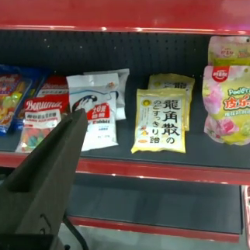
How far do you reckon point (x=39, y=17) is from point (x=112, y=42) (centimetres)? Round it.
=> As the crow flies, point (x=39, y=17) to point (x=112, y=42) is 42 centimetres.
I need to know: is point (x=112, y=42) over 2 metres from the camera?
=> no
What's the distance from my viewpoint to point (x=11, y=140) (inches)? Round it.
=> Relative to the camera, point (x=11, y=140) sits at a depth of 28 inches.
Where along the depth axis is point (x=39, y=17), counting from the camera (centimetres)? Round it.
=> Point (x=39, y=17) has a depth from the camera of 31 centimetres.
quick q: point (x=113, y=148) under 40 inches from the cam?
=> yes
